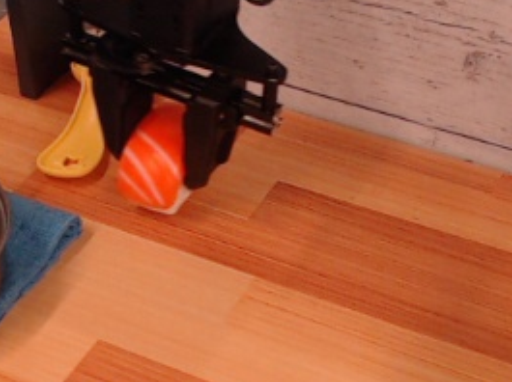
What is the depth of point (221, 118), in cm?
48.0
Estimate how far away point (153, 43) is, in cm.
47.1
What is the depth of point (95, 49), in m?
0.490
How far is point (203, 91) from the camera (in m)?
0.478
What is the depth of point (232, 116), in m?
0.486
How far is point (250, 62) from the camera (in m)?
0.470
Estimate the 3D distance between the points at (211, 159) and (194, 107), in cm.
2.7
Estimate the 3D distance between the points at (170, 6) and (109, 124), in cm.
7.3
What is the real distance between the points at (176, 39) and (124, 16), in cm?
3.3
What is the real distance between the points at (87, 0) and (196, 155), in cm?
7.8
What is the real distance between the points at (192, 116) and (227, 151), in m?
0.040
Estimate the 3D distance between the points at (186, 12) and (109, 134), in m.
0.081
